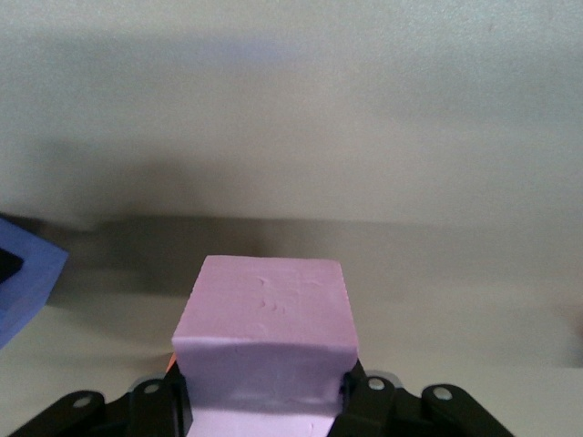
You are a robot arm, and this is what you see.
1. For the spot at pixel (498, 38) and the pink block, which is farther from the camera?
the spot at pixel (498, 38)
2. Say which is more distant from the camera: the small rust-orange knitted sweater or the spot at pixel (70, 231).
no small rust-orange knitted sweater in this image
